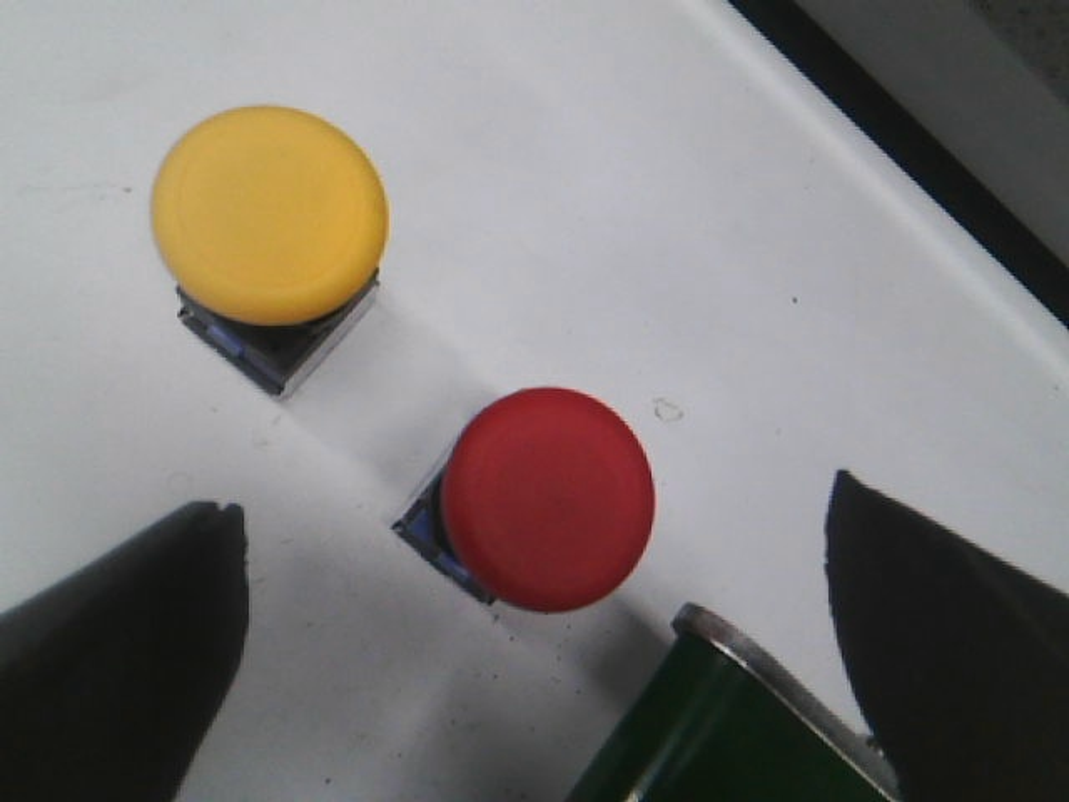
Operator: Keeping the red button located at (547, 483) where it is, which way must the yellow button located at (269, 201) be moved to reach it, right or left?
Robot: right
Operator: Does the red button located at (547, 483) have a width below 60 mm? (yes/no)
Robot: yes
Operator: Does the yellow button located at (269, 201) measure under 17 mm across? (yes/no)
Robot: no
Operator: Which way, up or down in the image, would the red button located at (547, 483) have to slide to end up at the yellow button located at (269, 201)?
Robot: up
